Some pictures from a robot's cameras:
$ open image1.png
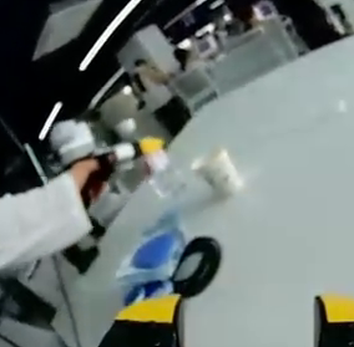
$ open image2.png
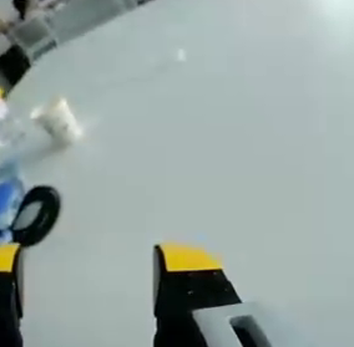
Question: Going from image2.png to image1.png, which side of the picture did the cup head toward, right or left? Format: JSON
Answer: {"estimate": "right"}

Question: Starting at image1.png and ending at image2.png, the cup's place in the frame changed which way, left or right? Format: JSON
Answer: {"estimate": "left"}

